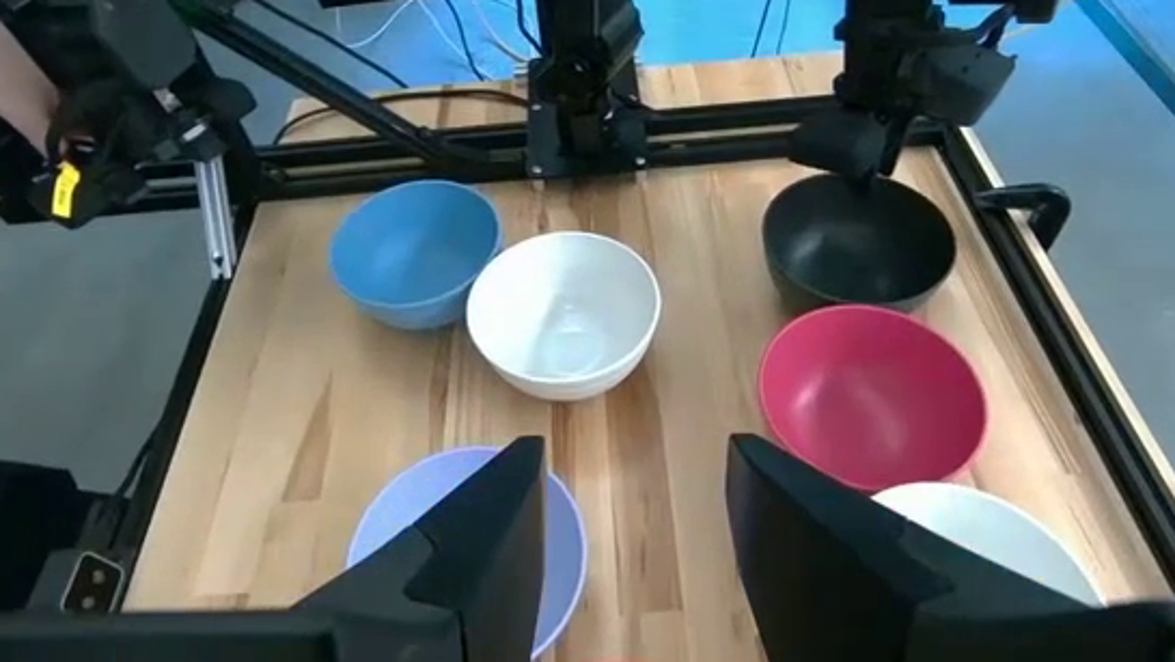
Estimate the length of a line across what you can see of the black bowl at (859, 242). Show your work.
Real size ≈ 14.9 cm
Edges: (764, 245), (953, 241)
Apparent size = √((953 − 764)² + (245 − 241)²) = 189 px
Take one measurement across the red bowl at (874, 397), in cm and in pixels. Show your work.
Real size ≈ 15.1 cm
Edges: (775, 339), (970, 457)
Apparent size = √((970 − 775)² + (457 − 339)²) = 228 px
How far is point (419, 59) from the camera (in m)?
2.207
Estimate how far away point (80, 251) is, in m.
2.049
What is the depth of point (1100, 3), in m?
2.476
